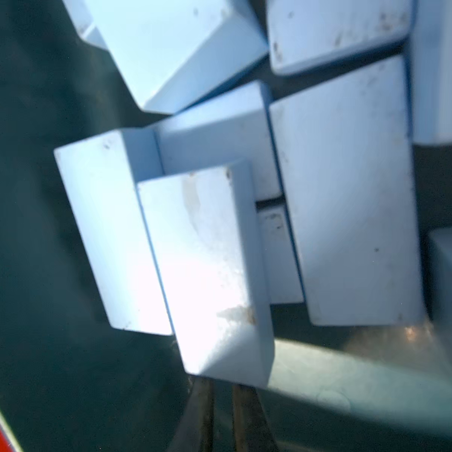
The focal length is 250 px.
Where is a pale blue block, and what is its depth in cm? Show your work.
Pixel: (106, 162)
Opposite edges: (100, 134), (159, 334)
Span in the image = sqrt((159 - 100)^2 + (334 - 134)^2) = 209 px
Physical span ≈ 6.0 cm
Distance = focal length * physical span / span in the image = 250 * 6.0 / 209 = 7.2 cm
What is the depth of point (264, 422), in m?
0.066
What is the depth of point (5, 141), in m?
0.074
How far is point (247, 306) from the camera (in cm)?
6.8
